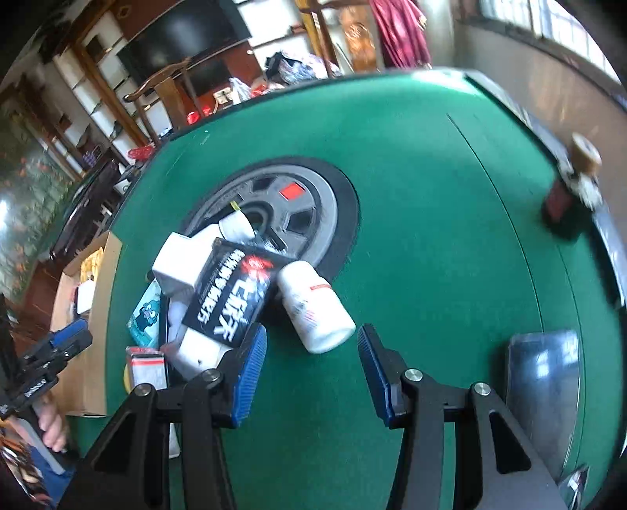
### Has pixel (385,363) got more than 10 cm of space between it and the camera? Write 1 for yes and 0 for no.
0

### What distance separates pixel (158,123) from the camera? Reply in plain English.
It's roughly 195.3 cm from the lens.

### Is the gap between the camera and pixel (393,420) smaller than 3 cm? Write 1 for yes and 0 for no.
0

